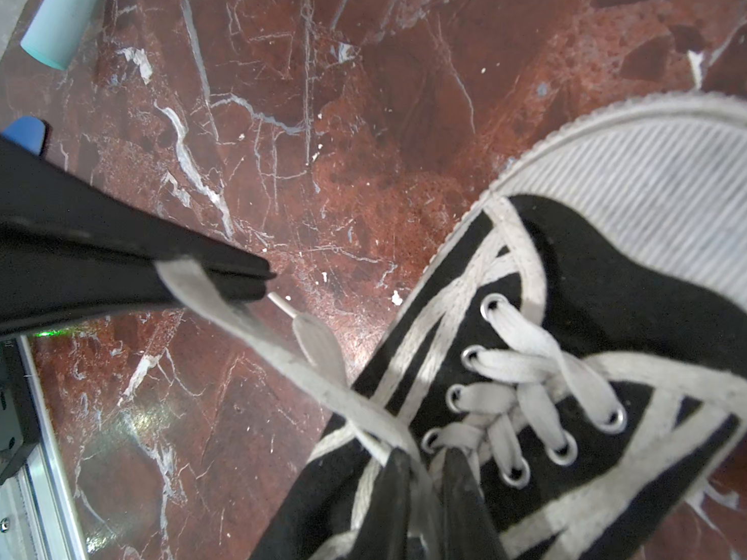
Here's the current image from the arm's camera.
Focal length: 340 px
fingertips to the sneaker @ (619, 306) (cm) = 6.6
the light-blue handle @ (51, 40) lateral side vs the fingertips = left
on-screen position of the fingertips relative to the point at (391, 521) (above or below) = above
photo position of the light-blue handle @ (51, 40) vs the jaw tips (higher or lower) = higher
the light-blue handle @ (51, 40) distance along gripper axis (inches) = 9.7
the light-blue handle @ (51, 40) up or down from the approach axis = up
